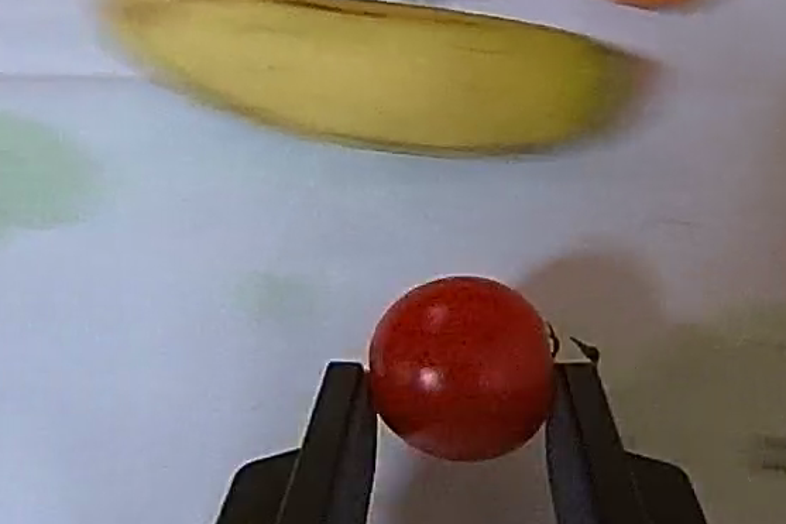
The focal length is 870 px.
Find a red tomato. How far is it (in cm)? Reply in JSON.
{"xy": [457, 359], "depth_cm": 11.0}
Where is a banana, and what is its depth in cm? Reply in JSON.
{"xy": [371, 72], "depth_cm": 15.5}
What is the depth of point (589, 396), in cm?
10.7
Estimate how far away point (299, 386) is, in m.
0.147
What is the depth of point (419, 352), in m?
0.111
